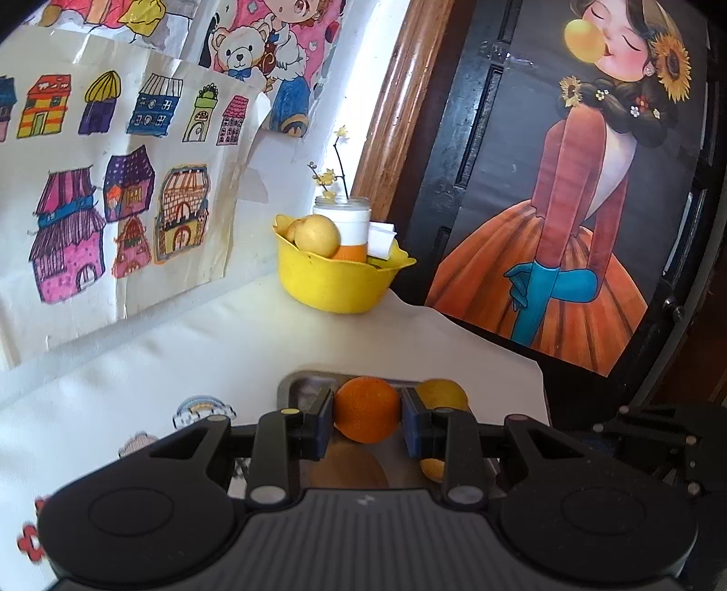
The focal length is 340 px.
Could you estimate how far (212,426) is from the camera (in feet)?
0.298

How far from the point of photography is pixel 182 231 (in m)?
0.325

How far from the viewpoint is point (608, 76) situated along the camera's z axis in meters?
0.490

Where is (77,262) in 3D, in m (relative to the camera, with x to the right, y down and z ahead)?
(-0.253, -0.047, 0.213)

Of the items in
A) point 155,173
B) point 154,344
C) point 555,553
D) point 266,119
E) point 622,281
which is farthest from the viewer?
point 622,281

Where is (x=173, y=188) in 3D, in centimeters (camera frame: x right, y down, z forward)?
(-19.8, -13.0, 28.8)

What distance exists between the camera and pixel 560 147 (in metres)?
0.607

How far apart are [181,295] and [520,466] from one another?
1.324 ft

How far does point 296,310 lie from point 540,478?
0.431 metres

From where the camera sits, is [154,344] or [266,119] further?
[266,119]

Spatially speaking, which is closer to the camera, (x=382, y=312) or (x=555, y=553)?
(x=555, y=553)

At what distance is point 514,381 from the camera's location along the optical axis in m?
0.462

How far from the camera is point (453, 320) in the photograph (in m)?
0.841

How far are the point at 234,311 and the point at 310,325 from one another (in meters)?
0.103

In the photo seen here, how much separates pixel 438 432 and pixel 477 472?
0.120 feet

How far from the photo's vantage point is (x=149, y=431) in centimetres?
22.1

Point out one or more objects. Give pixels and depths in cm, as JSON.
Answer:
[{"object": "white jar", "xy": [342, 225], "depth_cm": 43.5}, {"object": "metal tray", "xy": [291, 387], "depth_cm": 31.3}, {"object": "yellow bowl", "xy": [336, 284], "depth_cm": 43.2}, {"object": "yellow fruit", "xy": [443, 394], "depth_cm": 30.3}]

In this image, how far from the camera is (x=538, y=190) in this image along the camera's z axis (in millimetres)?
662
